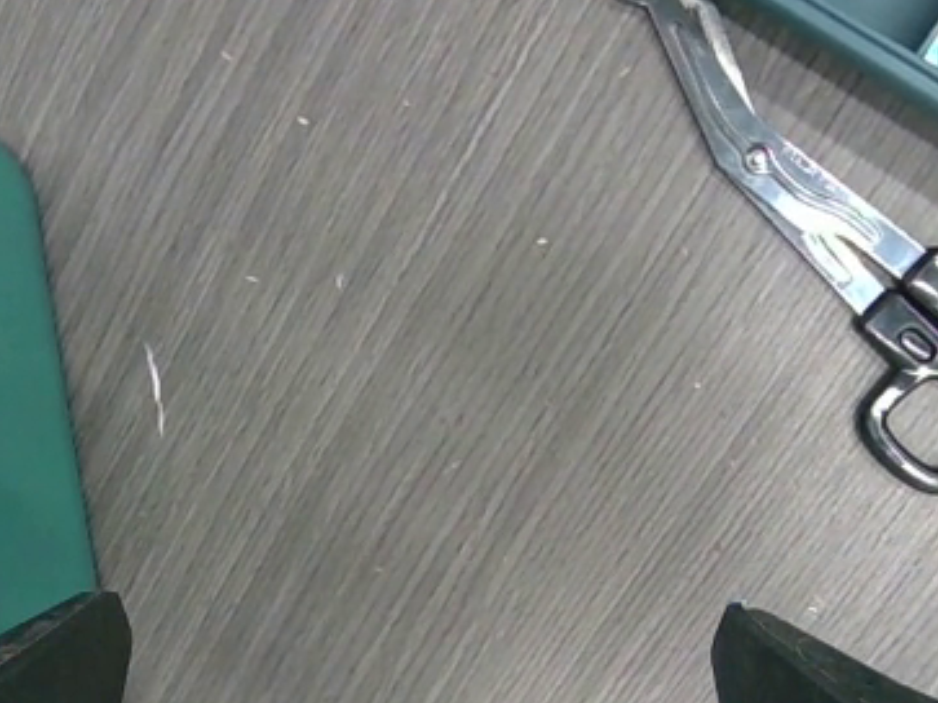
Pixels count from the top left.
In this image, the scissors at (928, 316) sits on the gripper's right.
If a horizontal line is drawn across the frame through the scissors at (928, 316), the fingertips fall below it.
